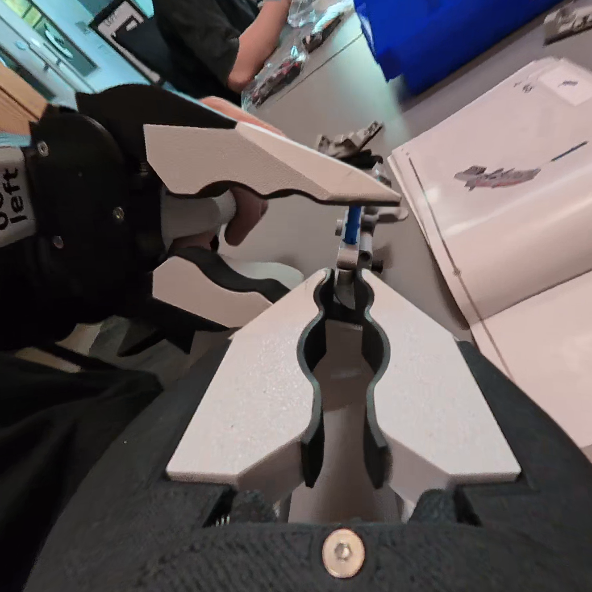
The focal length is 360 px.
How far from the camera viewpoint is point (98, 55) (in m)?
4.239

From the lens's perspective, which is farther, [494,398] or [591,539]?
[494,398]

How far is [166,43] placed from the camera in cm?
109.0

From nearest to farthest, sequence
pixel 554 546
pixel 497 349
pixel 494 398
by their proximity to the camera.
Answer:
pixel 554 546 → pixel 494 398 → pixel 497 349

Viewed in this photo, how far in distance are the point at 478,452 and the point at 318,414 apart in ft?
0.104

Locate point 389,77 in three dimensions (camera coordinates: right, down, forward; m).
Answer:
(0.087, -0.197, 0.320)

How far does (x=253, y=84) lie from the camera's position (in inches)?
30.75

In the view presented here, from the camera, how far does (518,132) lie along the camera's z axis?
215 millimetres

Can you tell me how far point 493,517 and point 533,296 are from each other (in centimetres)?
12.6

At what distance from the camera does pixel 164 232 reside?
0.605 feet

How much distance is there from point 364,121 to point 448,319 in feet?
0.906

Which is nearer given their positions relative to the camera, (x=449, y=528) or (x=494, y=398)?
(x=449, y=528)

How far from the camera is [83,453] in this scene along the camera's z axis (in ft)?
0.935

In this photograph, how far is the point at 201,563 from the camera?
50 mm

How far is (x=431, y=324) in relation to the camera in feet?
0.316

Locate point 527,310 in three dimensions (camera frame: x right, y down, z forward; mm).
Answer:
(101, 6, 144)

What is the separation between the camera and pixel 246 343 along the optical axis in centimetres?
9.5

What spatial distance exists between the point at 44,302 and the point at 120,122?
23.4 cm

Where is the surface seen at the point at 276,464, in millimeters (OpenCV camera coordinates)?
(-3, 31, 67)

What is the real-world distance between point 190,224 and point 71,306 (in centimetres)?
21.5

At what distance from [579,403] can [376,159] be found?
9.60 inches

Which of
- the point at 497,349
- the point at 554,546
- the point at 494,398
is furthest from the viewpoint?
the point at 497,349

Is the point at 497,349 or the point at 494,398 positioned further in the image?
the point at 497,349
